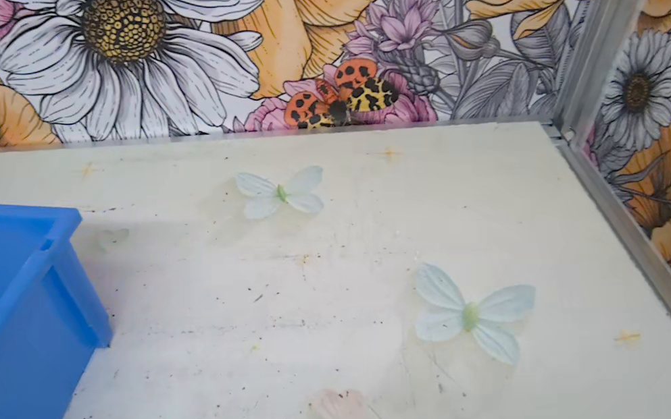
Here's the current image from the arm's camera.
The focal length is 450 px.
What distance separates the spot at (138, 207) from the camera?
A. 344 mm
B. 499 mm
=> B. 499 mm
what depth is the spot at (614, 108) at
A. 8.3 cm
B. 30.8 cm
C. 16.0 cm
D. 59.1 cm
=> D. 59.1 cm
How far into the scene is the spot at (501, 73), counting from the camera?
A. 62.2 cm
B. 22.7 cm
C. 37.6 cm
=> A. 62.2 cm
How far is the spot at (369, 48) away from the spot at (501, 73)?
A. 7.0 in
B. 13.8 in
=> A. 7.0 in
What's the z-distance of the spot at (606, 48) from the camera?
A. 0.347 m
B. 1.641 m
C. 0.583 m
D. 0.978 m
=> C. 0.583 m
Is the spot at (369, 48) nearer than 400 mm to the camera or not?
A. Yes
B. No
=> B. No
